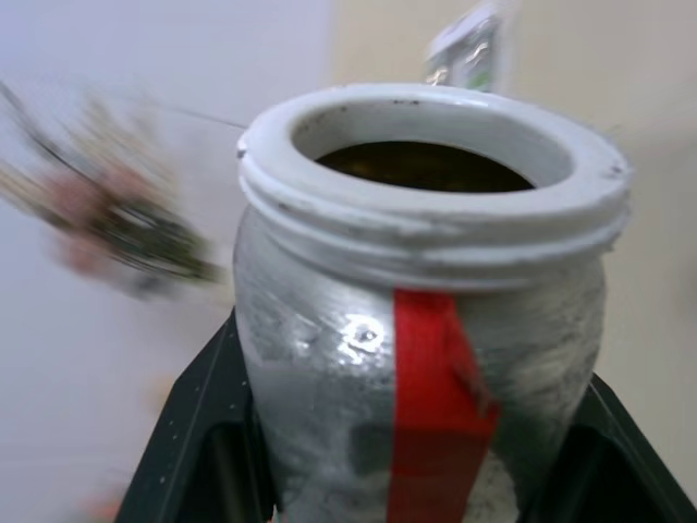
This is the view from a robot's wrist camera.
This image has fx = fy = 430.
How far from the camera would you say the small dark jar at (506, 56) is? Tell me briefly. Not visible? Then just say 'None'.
None

Give the pixel coordinates of the jar. Not visible? Then just say 'None'.
(424, 359)

